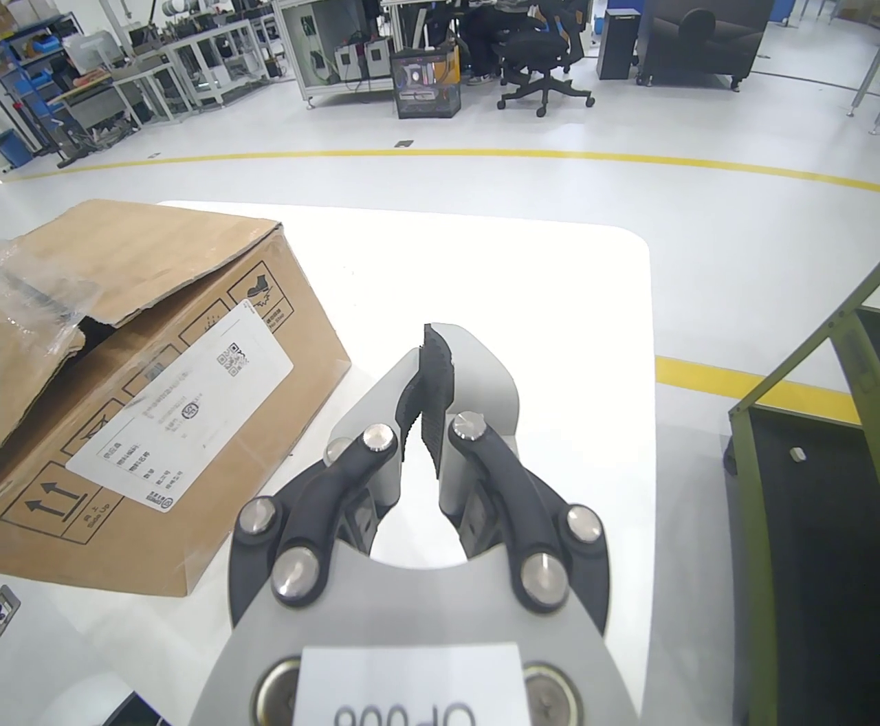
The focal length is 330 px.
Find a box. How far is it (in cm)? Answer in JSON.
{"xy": [184, 333], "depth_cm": 18.9}
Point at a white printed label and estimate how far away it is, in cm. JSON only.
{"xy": [148, 454], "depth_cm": 18.7}
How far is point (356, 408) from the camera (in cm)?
9.8
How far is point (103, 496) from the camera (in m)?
0.169
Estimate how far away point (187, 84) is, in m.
3.628
